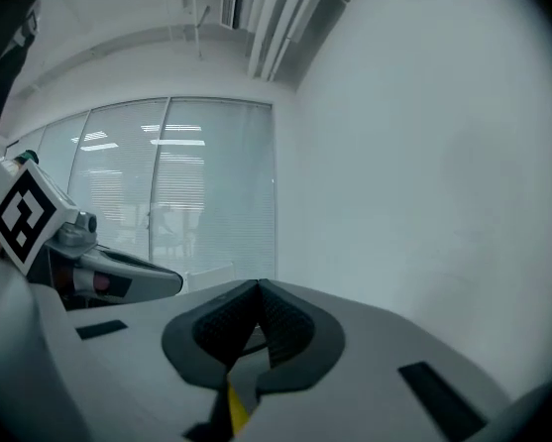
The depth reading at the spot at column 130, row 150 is 3.1 feet.
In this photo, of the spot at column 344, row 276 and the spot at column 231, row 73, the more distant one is the spot at column 231, row 73.
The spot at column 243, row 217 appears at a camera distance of 4.2 feet.
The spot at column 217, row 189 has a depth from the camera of 3.9 feet.
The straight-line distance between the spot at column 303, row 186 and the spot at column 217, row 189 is 2.6 feet.
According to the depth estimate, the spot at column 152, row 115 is 3.2 feet from the camera.
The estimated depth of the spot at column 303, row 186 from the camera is 4.5 feet.
